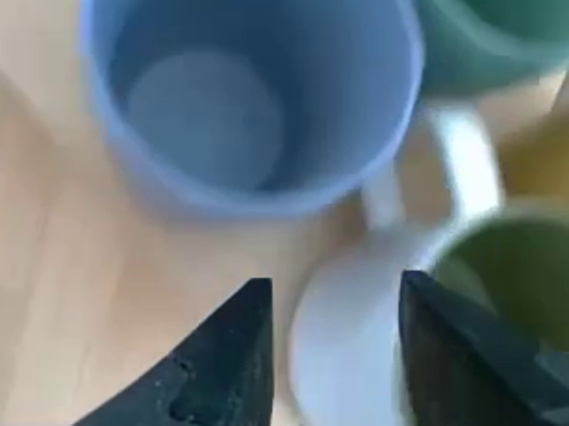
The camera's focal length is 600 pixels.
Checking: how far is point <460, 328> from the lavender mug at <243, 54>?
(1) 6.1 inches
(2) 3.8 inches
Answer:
1
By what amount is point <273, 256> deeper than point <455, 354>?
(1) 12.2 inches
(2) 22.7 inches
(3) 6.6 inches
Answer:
3
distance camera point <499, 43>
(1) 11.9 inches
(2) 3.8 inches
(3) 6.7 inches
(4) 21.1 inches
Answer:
3
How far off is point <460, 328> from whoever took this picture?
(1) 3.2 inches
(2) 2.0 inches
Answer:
1
